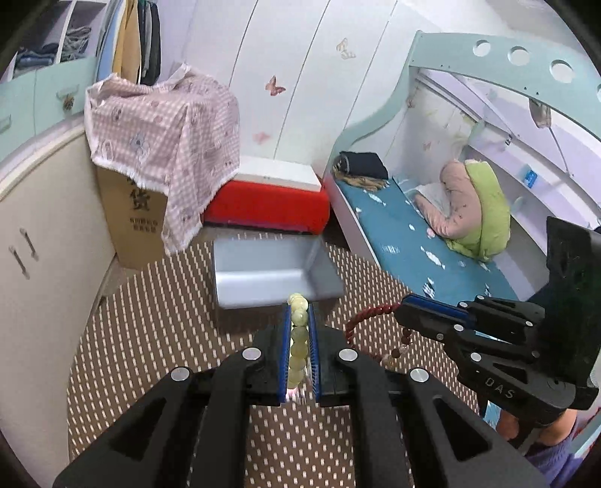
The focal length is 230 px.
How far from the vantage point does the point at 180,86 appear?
0.92 metres

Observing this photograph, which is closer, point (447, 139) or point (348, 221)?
point (348, 221)

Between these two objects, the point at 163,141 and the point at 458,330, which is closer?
the point at 458,330

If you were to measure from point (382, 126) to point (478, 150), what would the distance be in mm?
894

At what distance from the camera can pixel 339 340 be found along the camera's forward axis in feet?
0.29

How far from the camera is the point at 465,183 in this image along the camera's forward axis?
45.16 inches

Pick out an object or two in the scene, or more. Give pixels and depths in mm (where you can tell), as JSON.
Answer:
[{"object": "pink checked cloth", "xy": [165, 124], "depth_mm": 571}, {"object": "pale green bead bracelet", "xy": [298, 340]}, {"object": "blue sheet", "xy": [421, 240], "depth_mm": 1170}, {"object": "dark open box", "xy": [271, 272], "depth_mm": 336}, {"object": "brown dotted table", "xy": [158, 319], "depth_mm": 234}]

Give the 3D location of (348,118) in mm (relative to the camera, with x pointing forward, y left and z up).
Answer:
(1367, -314, 901)

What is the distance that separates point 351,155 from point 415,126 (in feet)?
2.06

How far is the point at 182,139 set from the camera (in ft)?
2.03

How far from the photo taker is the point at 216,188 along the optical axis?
1.11m

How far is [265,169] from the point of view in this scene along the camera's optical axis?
1.34 meters

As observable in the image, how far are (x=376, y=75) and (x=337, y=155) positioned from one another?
0.66 meters

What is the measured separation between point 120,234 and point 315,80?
1.40m

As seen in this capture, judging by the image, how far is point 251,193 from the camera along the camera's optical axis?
1280mm

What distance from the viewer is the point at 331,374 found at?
2.88 inches

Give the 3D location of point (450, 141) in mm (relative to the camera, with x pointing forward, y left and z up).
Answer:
(1507, -1259, 930)

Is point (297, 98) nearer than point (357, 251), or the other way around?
point (357, 251)
